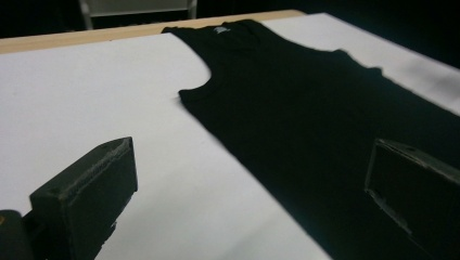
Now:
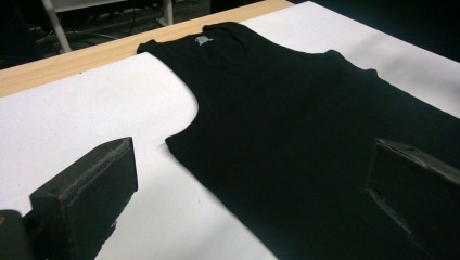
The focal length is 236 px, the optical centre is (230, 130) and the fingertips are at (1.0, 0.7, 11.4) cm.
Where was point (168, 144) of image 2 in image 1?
[181, 96]
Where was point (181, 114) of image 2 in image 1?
[195, 78]
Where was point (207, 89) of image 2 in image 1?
[221, 64]
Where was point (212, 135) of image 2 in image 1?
[221, 96]
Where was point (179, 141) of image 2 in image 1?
[190, 96]
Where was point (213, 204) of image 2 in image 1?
[216, 146]
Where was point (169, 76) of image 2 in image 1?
[188, 51]
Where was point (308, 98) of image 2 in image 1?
[313, 82]
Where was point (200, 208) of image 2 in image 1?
[204, 149]
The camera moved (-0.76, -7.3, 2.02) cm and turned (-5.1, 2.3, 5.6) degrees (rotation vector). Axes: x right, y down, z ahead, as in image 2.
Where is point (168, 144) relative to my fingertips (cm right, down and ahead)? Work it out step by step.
In image 1: (181, 96)
Lens distortion: small
Without the rotation = (181, 96) rotated by (5.1, -2.3, -5.6) degrees = (166, 79)
Parallax in y = 79 - 144 = -65 px
Pixels from centre = 79 - 130 = -51 px
Depth = (focal length * move down - pixels from centre * move ahead) / parallax = (236 * (-7.3) - (-51) * 2.02) / (-65) = (-1722.8 - (-103.02)) / (-65) = -1619.78 / (-65) = 24.9 cm
Right of the camera = (x - centre x) * depth / focal length = (168 - 230) * 24.9 / 236 = -6.5 cm
Down from the camera = (y - centre y) * depth / focal length = (144 - 130) * 24.9 / 236 = 1.5 cm
Offset = (right, down, depth) - fingertips = (-6.5, 1.5, 24.9) - (1.0, 0.7, 11.4) = (-7.5, 0.8, 13.5) cm
Between the fingers? no
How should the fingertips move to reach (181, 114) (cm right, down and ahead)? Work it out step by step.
In image 1: (195, 78)
Lens distortion: small
Without the rotation = (195, 78) rotated by (5.1, -2.3, -5.6) degrees = (178, 59)
Parallax in y = 59 - 114 = -55 px
Pixels from centre = 59 - 130 = -71 px
Depth = (focal length * move down - pixels from centre * move ahead) / parallax = (236 * (-7.3) - (-71) * 2.02) / (-55) = (-1722.8 - (-143.42)) / (-55) = -1579.38 / (-55) = 28.7 cm
Right of the camera = (x - centre x) * depth / focal length = (181 - 230) * 28.7 / 236 = -6.0 cm
Down from the camera = (y - centre y) * depth / focal length = (114 - 130) * 28.7 / 236 = -1.9 cm
Offset = (right, down, depth) - fingertips = (-6.0, -1.9, 28.7) - (1.0, 0.7, 11.4) = (-7.0, -2.6, 17.3) cm
Between the fingers? no
